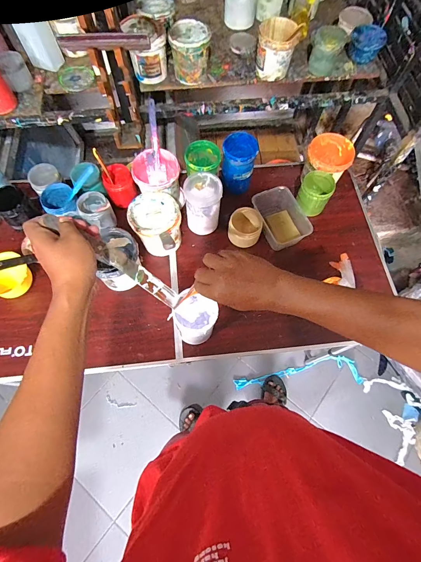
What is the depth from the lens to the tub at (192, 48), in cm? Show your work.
Edge pixels: (189, 18), (189, 86)
Physical span parallel to the image plane ≈ 21.6 cm
Span in the image = 86 − 18 = 68 px
Focal length ≈ 300 px
Depth = focal length × physical span / span in the image = 300 × 21.6 / 68 = 95.3 cm
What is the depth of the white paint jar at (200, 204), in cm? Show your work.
Edge pixels: (202, 172), (202, 236)
Physical span parallel to the image plane ≈ 17.4 cm
Span in the image = 236 − 172 = 64 px
Depth = focal length × physical span / span in the image = 300 × 17.4 / 64 = 81.6 cm
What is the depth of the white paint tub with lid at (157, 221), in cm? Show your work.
Edge pixels: (155, 192), (155, 256)
Physical span parallel to the image plane ≈ 17.3 cm
Span in the image = 256 − 192 = 64 px
Depth = focal length × physical span / span in the image = 300 × 17.3 / 64 = 81.1 cm
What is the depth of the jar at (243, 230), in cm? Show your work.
Edge pixels: (245, 207), (245, 248)
Physical span parallel to the image plane ≈ 11.8 cm
Span in the image = 248 − 207 = 41 px
Depth = focal length × physical span / span in the image = 300 × 11.8 / 41 = 86.3 cm
